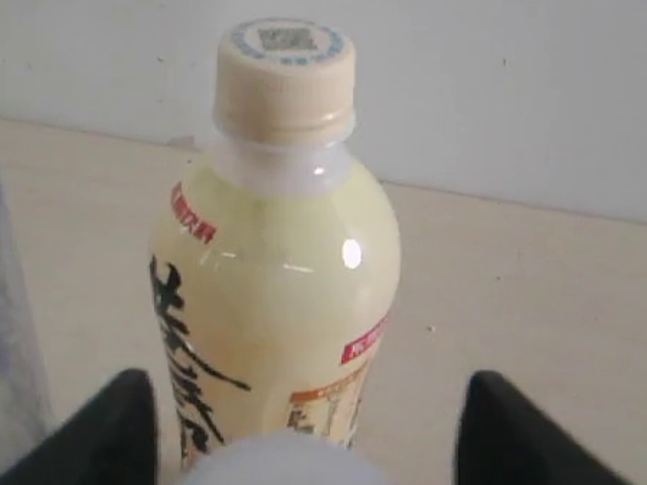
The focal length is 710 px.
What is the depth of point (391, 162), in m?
0.496
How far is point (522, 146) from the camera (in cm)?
46.8
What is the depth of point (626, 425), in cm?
34.4
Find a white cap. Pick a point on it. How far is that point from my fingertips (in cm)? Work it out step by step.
Where the fingertips would meet: at (313, 419), depth ≈ 12.0 cm
White cap: at (284, 71), depth ≈ 14.0 cm
Ahead = object depth - fingertip depth = 14.0 - 12.0 = 2.0 cm
Right of the fingertips ≈ -0.6 cm
Down from the fingertips ≈ -6.3 cm
Total distance = √(ahead² + right² + down²) = √(2.0² + (-0.6)² + (-6.3)²) = 6.6 cm
